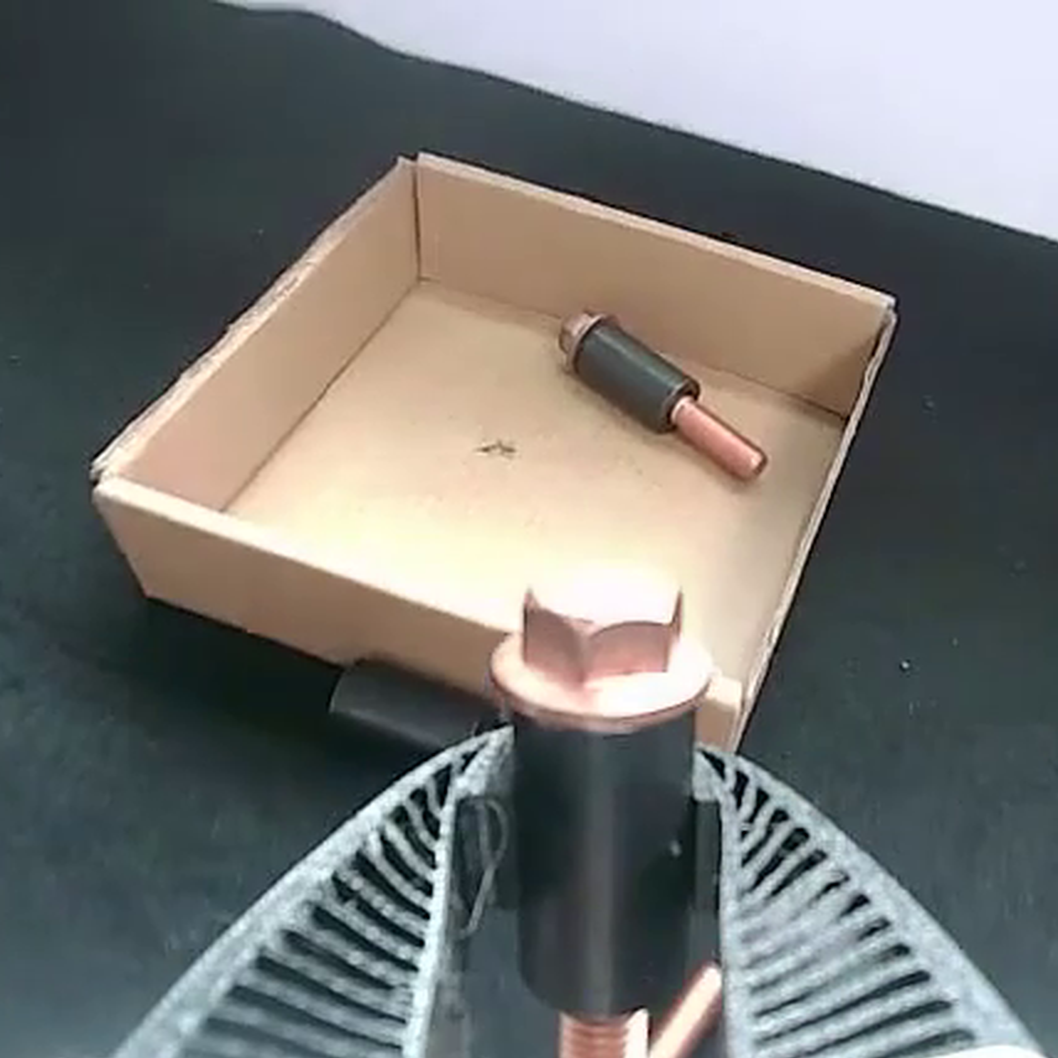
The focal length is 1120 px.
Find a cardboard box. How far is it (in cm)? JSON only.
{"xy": [349, 579], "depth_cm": 25.1}
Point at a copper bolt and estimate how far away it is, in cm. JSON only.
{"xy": [601, 648], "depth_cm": 10.6}
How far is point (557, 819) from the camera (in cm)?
11.3
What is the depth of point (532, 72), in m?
0.458
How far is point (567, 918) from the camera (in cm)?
11.9
